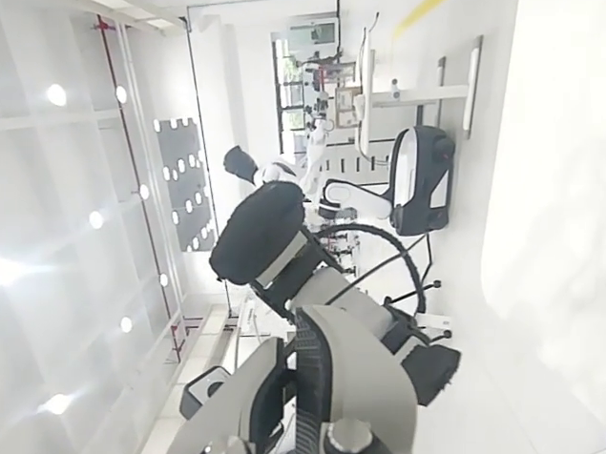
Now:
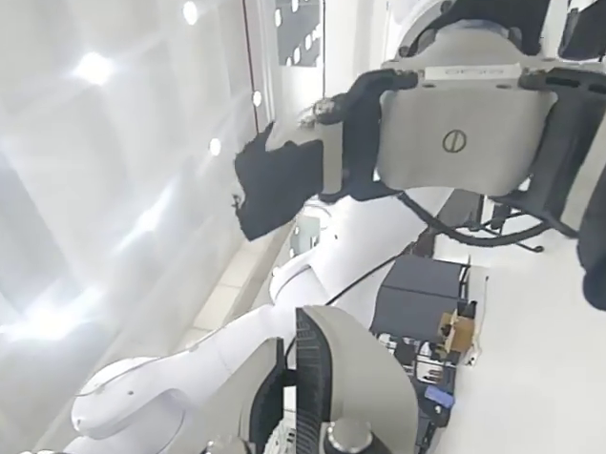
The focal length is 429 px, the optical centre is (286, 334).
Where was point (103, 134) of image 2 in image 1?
[7, 328]
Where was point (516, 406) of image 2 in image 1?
out of view
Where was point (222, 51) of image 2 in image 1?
[126, 246]
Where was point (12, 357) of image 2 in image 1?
out of view
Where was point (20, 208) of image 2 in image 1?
out of view
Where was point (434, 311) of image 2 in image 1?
hidden
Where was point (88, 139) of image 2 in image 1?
out of view
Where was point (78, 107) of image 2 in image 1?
out of view
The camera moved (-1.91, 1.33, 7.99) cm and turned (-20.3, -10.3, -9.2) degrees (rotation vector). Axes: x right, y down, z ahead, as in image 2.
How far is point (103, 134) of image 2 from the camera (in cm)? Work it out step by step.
In image 1: (7, 328)
Lens distortion: small
With the camera's turn undone = (7, 328) rotated by (20.3, 10.3, 9.2) degrees = (105, 137)
Disparity in y = 137 - 134 = 3 px, too small to triangulate
Depth: about 455.8 cm
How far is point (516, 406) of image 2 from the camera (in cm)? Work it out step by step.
In image 1: out of view, so can't triangulate
Depth: about 270.5 cm
